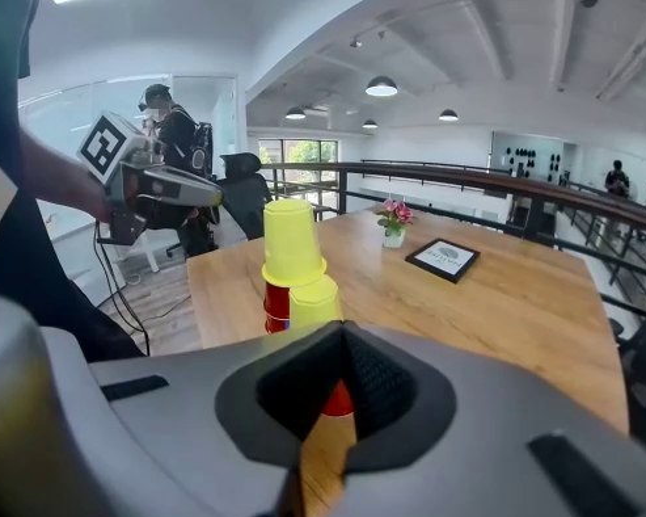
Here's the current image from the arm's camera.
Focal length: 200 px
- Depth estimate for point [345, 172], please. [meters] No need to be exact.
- I'd estimate 1.43 m.
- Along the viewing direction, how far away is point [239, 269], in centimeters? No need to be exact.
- Maybe 52 cm.
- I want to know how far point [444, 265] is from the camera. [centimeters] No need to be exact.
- Close to 47 cm.
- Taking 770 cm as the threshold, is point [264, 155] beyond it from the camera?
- no
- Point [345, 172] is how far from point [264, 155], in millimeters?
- 4952 mm
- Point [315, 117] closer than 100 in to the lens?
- no
